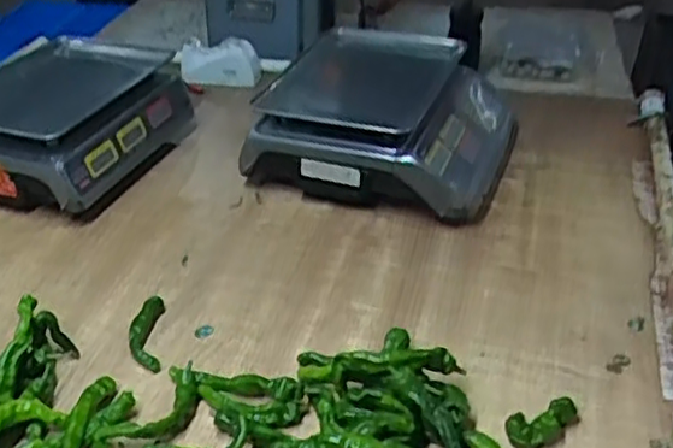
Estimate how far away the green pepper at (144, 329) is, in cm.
86.3
